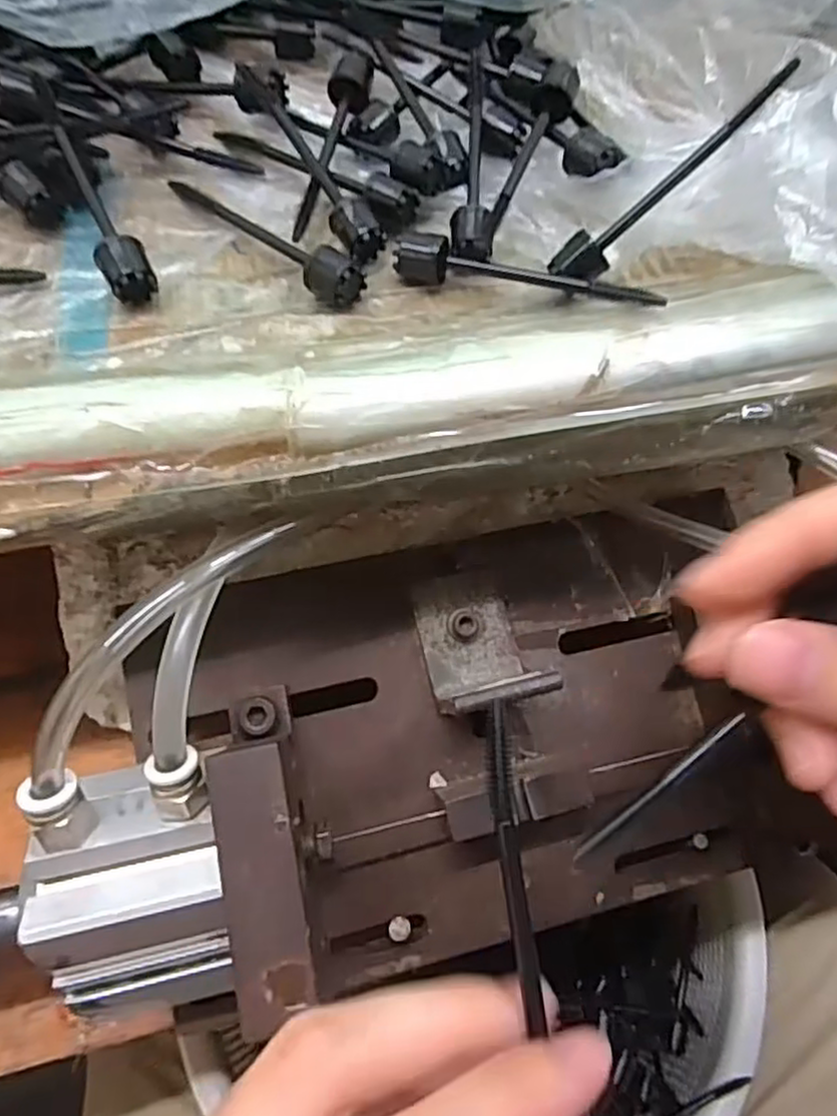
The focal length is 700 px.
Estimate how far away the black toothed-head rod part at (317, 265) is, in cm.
23.2
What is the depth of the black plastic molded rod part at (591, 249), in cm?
21.7
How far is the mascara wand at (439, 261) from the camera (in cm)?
22.8
